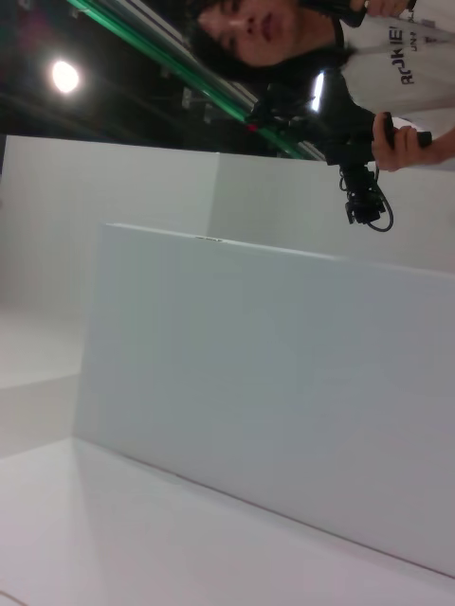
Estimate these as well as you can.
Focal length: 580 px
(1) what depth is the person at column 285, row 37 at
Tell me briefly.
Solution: The person at column 285, row 37 sits about 1.08m away.
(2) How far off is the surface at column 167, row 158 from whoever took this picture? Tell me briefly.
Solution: Roughly 2.02m.
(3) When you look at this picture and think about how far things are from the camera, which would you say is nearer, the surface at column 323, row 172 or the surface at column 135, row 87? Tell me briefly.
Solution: The surface at column 323, row 172, by the look of it.
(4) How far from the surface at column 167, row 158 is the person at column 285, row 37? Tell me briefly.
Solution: Roughly 0.99m.
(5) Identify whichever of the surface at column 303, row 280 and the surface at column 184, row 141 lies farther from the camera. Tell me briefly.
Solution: The surface at column 184, row 141 lies farther out.
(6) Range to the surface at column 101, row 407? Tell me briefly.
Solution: Depth: 0.96m.
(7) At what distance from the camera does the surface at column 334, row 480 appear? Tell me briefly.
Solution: Depth: 0.78m.
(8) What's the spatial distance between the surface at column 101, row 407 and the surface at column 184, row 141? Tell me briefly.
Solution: Around 4.07m, point to point.
